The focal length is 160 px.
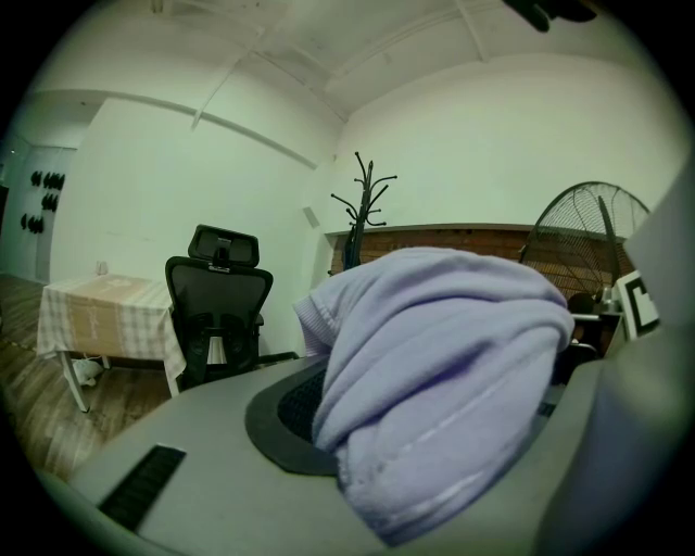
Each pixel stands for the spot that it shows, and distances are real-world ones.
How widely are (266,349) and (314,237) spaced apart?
1234 mm

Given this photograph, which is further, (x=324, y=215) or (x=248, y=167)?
(x=324, y=215)

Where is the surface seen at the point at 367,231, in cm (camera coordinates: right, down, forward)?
(14.7, -36.8, 131.5)

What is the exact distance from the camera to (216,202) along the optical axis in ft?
3.332

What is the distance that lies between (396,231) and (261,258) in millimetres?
1165

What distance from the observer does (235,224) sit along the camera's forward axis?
1148 millimetres

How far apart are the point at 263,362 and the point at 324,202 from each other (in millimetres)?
1745

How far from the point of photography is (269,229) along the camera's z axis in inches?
53.72

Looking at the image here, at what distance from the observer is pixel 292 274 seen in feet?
5.157

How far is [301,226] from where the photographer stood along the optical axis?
5.172 ft

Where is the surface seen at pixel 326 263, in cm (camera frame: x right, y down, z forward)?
(-24.1, -13.7, 167.8)

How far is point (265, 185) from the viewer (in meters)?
1.264

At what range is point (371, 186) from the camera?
0.872 metres

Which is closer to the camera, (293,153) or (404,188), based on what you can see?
(404,188)

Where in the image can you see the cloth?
(434, 369)

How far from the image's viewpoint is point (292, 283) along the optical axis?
1.583 m

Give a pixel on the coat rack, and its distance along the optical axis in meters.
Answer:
(364, 206), 0.843 meters

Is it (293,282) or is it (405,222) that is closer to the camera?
(405,222)

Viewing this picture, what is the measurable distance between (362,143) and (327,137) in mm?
500
